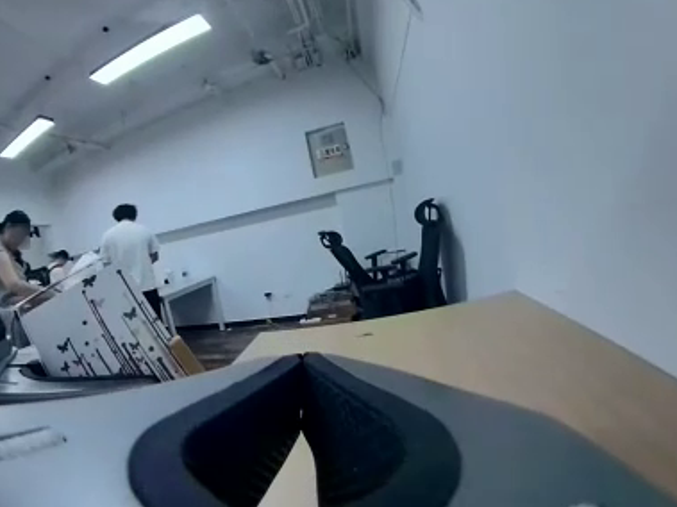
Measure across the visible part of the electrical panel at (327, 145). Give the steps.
Actual span: about 50.5 cm
Edge pixels: (324, 128), (334, 173)
Span in the image = sqrt((334 - 324)^2 + (173 - 128)^2) = 46 px
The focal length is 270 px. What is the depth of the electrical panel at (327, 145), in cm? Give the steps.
Depth = focal length * actual span / span in the image = 270 * 50.5 / 46 = 296.4 cm
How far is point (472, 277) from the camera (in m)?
1.23
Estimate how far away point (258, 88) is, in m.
2.92
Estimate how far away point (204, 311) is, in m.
3.26
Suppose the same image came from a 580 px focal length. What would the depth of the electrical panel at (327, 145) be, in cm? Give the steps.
Depth = focal length * actual span / span in the image = 580 * 50.5 / 46 = 636.7 cm
